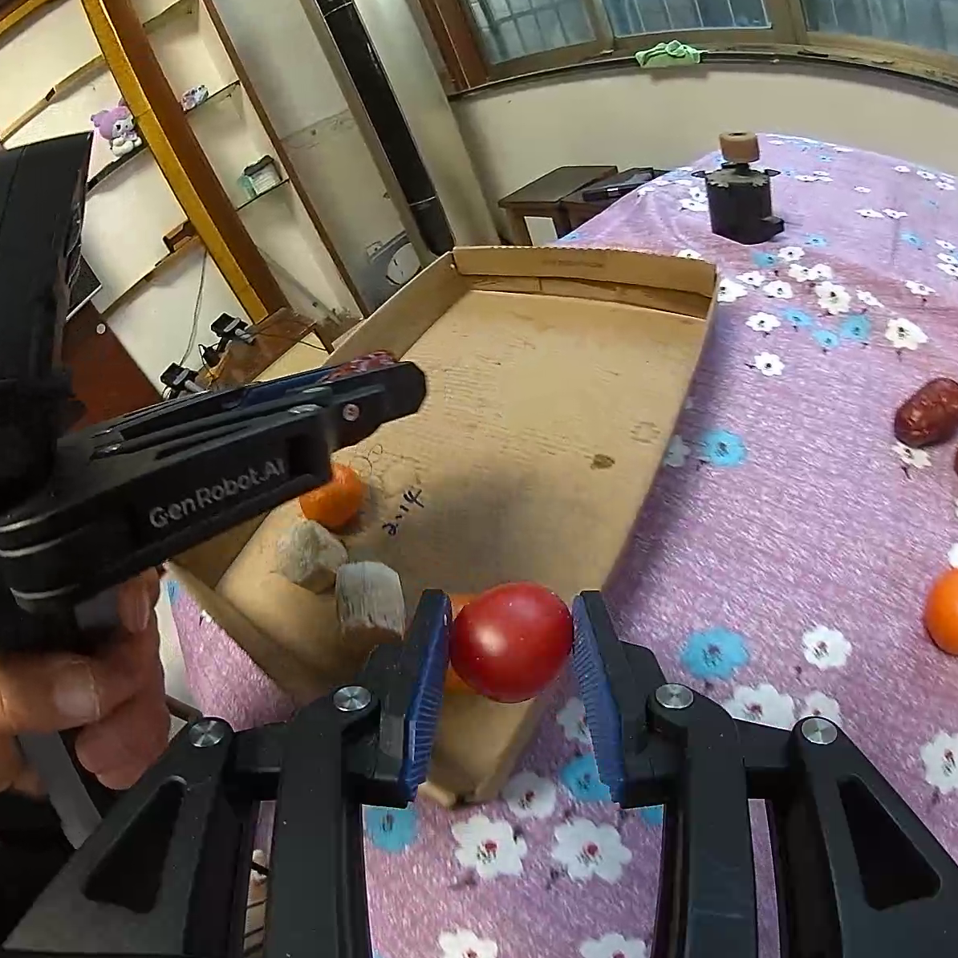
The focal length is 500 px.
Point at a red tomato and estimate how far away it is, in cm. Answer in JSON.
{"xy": [510, 639], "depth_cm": 10.5}
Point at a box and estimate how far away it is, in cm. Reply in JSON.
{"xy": [555, 357], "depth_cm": 29.1}
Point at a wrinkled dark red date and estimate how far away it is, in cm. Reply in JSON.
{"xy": [929, 419], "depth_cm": 16.9}
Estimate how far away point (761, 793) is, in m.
0.06
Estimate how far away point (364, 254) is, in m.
1.91
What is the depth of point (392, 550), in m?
0.23
